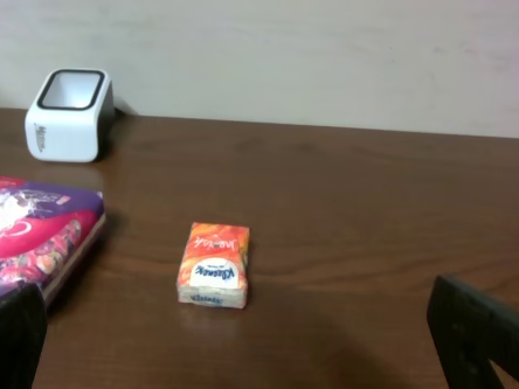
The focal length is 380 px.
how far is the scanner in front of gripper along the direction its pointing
Only counting the approach direction, the scanner is forward of the fingertip plane by 36.7 centimeters.

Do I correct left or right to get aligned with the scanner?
To bring the tool in line with the scanner, nudge it left.

